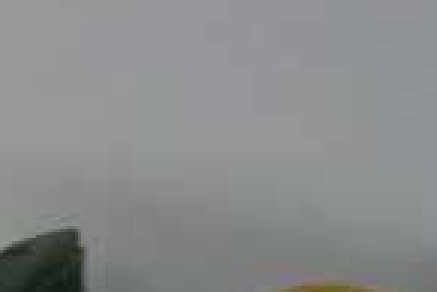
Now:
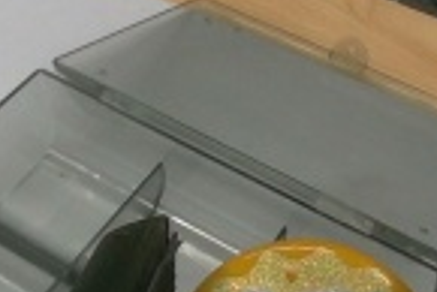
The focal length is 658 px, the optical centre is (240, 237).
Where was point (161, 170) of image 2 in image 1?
out of view
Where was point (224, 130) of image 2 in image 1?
out of view
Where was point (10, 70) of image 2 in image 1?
out of view
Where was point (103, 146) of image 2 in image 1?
out of view
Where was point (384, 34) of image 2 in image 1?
out of view
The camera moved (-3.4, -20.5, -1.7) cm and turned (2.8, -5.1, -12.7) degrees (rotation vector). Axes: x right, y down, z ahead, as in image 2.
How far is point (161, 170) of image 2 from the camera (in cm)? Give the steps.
Same point in image 1: out of view, so can't triangulate
Depth by eye ≈ 27.0 cm
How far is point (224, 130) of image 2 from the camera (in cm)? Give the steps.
Same point in image 1: out of view, so can't triangulate
Depth by eye ≈ 31.5 cm
